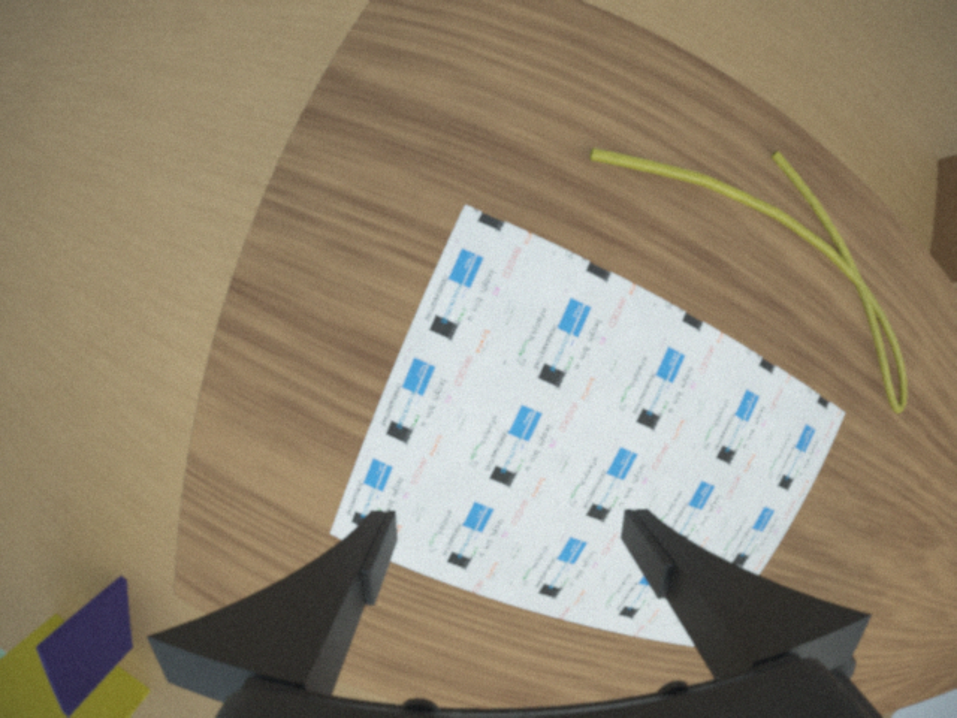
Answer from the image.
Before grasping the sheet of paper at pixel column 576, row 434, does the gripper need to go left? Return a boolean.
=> false
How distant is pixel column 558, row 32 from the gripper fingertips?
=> 262 mm
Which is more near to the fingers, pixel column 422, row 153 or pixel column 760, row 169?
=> pixel column 422, row 153
